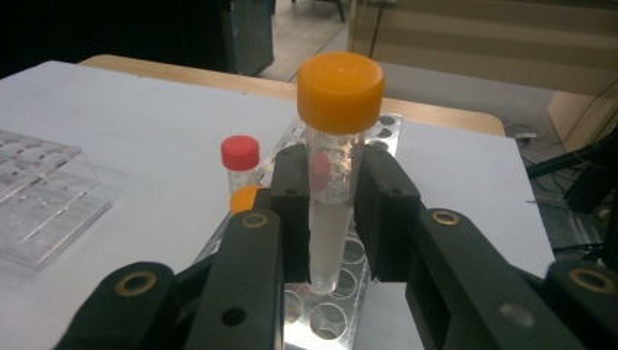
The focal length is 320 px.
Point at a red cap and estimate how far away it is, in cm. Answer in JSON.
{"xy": [239, 146], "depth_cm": 17.3}
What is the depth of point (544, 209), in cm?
130.8
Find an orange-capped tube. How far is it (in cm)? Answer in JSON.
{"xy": [340, 76], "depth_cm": 6.6}
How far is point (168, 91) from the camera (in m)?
0.51
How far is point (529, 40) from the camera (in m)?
1.27
